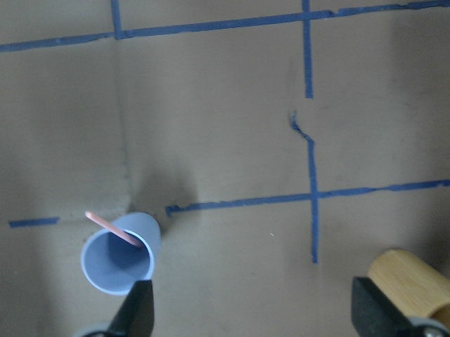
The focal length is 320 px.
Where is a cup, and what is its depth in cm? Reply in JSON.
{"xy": [113, 263], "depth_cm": 40.1}
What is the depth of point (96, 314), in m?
0.48
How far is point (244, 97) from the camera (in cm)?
42.8
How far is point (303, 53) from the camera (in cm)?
41.9
